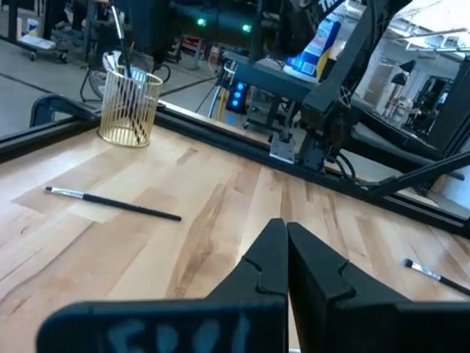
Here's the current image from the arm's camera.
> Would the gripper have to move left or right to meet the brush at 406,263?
Right.
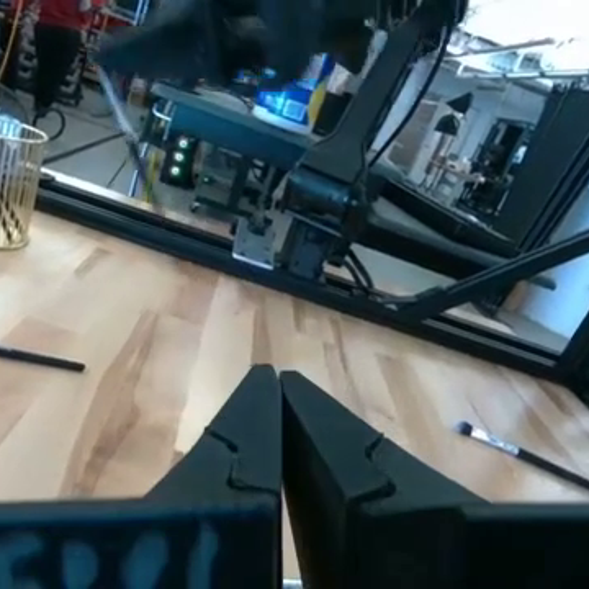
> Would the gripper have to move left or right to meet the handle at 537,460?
Right.
